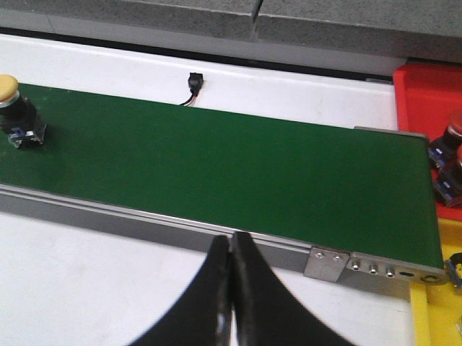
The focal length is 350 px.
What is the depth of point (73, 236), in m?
0.404
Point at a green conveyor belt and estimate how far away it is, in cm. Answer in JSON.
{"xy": [350, 190], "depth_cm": 34.8}
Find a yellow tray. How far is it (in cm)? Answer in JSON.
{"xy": [437, 308], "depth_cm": 34.5}
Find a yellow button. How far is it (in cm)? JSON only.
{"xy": [11, 81], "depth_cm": 35.5}
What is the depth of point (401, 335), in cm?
33.3
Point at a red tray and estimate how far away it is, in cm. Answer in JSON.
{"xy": [427, 89], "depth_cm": 51.9}
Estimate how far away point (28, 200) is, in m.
0.380
